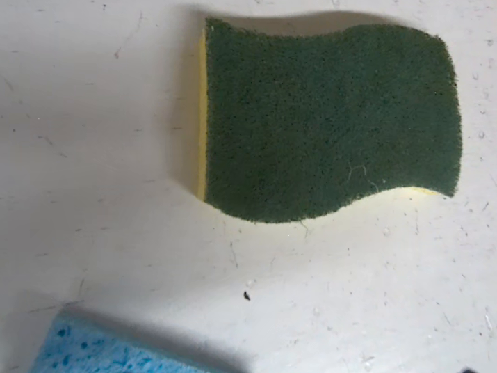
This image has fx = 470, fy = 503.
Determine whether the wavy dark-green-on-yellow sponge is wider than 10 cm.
Nope.
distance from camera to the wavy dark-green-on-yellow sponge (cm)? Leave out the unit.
18.6
